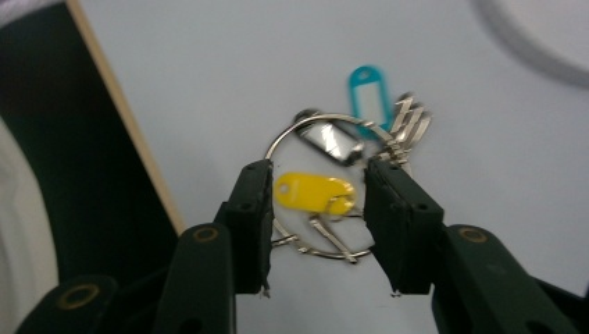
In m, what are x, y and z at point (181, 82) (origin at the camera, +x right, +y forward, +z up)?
(-0.075, 0.200, 0.056)

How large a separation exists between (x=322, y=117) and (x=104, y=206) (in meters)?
0.187

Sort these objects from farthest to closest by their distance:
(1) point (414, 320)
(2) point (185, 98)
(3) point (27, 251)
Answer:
(3) point (27, 251) → (2) point (185, 98) → (1) point (414, 320)

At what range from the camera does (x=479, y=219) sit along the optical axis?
182 millimetres

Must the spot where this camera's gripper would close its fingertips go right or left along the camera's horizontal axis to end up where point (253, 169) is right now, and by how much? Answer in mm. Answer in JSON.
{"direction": "left", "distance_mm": 22}

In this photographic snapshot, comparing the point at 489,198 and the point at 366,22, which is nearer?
the point at 489,198

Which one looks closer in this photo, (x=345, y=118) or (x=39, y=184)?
(x=345, y=118)

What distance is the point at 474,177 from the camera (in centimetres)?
18.6

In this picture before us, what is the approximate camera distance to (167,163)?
7.52 inches

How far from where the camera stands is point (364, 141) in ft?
0.616

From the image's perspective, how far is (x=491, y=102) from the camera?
194 mm

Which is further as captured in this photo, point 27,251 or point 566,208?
point 27,251

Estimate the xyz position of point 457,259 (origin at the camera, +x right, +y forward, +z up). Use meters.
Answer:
(0.034, 0.062, -0.019)

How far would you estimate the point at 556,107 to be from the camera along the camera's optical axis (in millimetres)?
192

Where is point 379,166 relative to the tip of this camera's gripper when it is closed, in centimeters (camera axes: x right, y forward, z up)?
(1.9, -1.5, 0.7)

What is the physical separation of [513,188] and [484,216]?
0.026m

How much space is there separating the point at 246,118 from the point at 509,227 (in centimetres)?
17.4

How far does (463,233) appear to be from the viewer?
0.069 m

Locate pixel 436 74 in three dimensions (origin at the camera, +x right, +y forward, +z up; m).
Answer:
(0.094, 0.198, 0.061)

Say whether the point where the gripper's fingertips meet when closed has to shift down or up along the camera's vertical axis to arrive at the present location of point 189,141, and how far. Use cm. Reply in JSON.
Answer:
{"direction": "up", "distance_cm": 2.3}

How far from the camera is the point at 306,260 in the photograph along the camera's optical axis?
17.9 cm

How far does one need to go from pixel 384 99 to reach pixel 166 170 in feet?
0.477

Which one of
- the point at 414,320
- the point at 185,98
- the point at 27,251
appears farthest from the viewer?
the point at 27,251

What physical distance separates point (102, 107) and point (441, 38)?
255mm

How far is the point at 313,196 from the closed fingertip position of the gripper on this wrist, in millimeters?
68

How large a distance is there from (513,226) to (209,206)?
18.5 centimetres

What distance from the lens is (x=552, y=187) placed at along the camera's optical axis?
0.184 m
